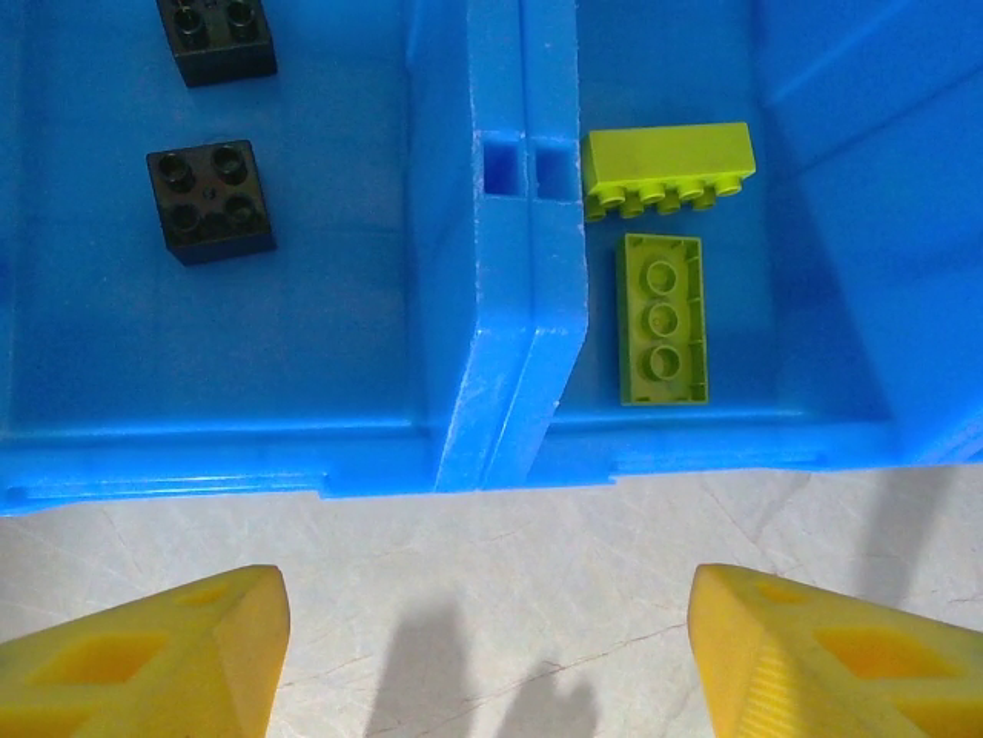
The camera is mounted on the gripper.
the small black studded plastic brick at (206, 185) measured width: 3.2 centimeters
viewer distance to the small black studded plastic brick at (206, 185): 19.0 centimeters
